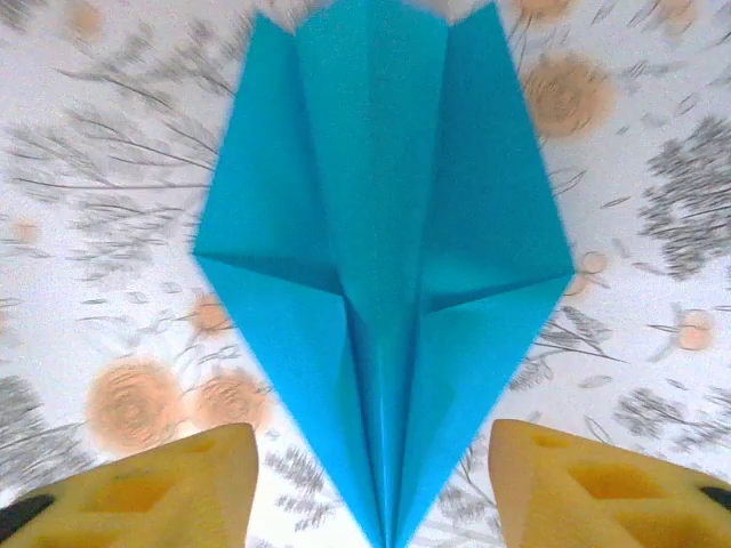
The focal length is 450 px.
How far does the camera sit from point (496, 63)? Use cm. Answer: 15.8 centimeters
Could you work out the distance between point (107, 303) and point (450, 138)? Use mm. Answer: 153 millimeters
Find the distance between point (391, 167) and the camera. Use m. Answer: 0.152 meters
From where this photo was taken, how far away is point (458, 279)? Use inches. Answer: 6.2 inches
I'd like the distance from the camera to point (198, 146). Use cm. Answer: 17.9 centimeters
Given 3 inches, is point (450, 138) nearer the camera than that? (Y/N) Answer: N
